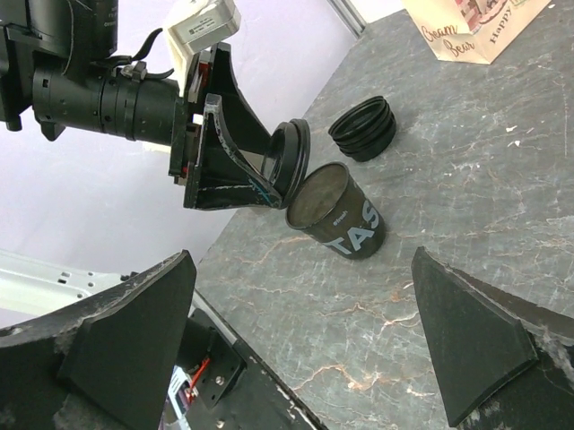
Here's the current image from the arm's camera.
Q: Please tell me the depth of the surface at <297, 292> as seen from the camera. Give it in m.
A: Around 0.495 m
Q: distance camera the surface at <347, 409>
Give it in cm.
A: Around 34.4 cm
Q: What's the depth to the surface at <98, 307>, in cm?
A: Around 9.2 cm
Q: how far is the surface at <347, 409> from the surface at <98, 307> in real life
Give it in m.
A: Around 0.311 m
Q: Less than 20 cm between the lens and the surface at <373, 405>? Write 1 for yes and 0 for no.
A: 0
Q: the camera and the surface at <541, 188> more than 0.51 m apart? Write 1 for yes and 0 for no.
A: 0
